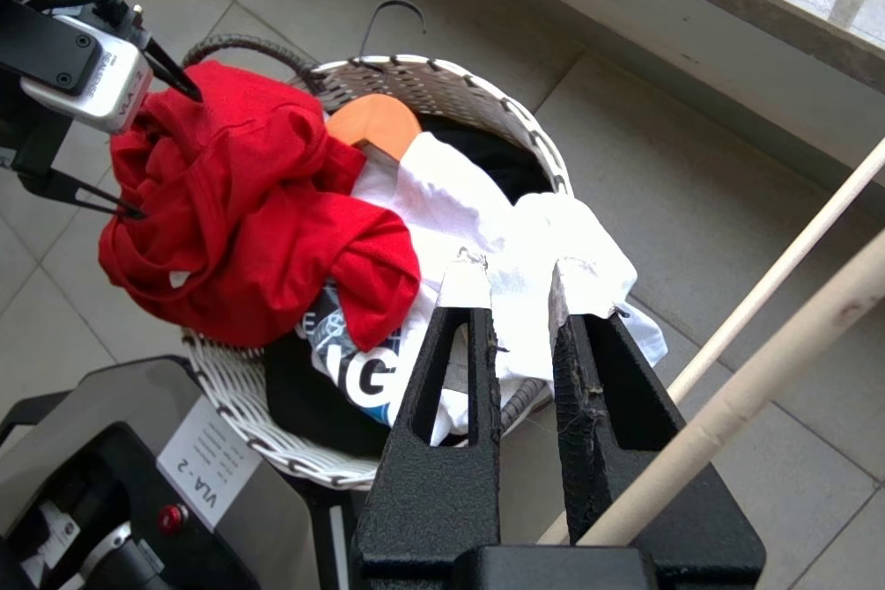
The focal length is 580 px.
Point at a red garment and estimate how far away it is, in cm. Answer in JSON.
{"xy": [236, 174], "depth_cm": 39.9}
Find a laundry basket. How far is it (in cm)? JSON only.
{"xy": [431, 84], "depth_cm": 47.9}
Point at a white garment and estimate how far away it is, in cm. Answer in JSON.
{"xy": [436, 189], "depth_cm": 42.8}
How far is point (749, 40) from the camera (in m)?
0.508
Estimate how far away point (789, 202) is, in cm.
66.1
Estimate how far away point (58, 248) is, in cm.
102.6
